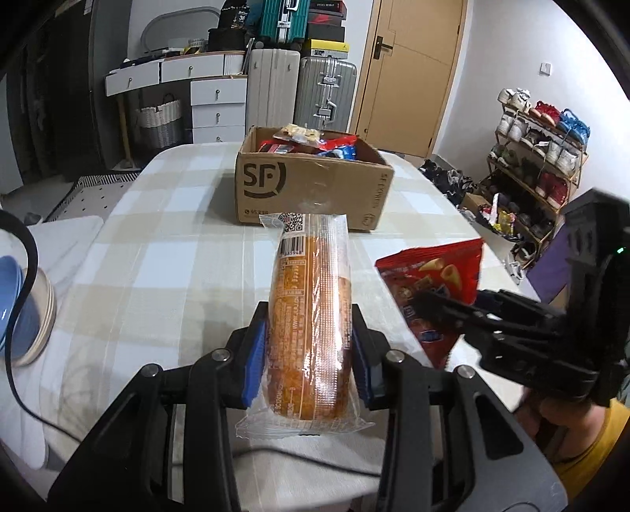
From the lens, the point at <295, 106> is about 1.422 meters away.
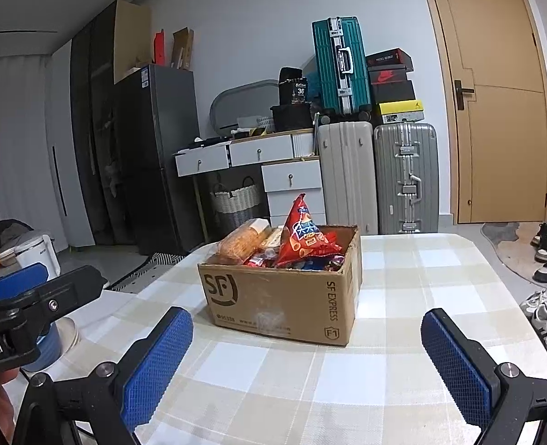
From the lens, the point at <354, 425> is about 0.210 meters away.
